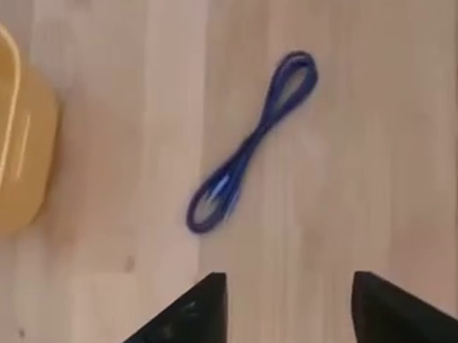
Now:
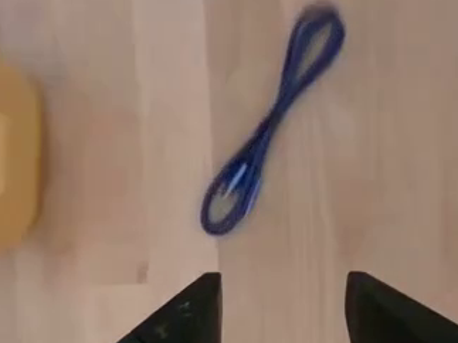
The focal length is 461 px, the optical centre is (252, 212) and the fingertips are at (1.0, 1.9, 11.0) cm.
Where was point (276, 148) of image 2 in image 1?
[254, 163]
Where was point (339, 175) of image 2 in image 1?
[306, 189]
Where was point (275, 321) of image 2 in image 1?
[244, 311]
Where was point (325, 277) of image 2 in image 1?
[288, 274]
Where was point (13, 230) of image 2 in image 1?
[22, 215]
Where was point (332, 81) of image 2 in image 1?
[305, 114]
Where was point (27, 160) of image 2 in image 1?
[43, 155]
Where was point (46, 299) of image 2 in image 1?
[42, 283]
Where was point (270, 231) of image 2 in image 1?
[244, 232]
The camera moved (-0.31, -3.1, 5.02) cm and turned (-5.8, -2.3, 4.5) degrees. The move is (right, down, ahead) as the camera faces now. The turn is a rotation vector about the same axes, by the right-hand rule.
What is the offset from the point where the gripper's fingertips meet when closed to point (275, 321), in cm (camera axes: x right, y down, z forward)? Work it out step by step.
Match in image 1: (244, 311)
Lens distortion: small
With the camera's turn undone = (244, 311) rotated by (5.8, 2.3, -4.5) degrees = (268, 263)
Shift in y = 263 - 321 = -58 px
Pixels from centre = 263 - 212 = 51 px
Depth = (focal length × move down - pixels from centre × move ahead) / shift = (461 × (-3.1) - 51 × 5.02) / (-58) = (-1429.1 - 256.02) / (-58) = -1685.12 / (-58) = 29.1 cm
Right of the camera = (x - centre x) × depth / focal length = (275 - 252) × 29.1 / 461 = 1.5 cm
Down from the camera = (y - centre y) × depth / focal length = (321 - 212) × 29.1 / 461 = 6.9 cm
From the fingertips = (right, down, depth) - fingertips = (1.5, 6.9, 29.1) - (1.0, 1.9, 11.0) = (0.5, 5.0, 18.1) cm
Is that point where the fingertips would close? no
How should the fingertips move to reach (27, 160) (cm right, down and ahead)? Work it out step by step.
Match in image 1: (43, 155)
Lens distortion: small
With the camera's turn undone = (43, 155) rotated by (5.8, 2.3, -4.5) degrees = (56, 124)
Shift in y = 124 - 160 = -36 px
Pixels from centre = 124 - 212 = -88 px
Depth = (focal length × move down - pixels from centre × move ahead) / shift = (461 × (-3.1) - (-88) × 5.02) / (-36) = (-1429.1 - (-441.76)) / (-36) = -987.34 / (-36) = 27.4 cm
Right of the camera = (x - centre x) × depth / focal length = (27 - 252) × 27.4 / 461 = -13.4 cm
Down from the camera = (y - centre y) × depth / focal length = (160 - 212) × 27.4 / 461 = -3.1 cm
From the fingertips = (right, down, depth) - fingertips = (-13.4, -3.1, 27.4) - (1.0, 1.9, 11.0) = (-14.4, -5.0, 16.4) cm
Is that point where the fingertips would close? no
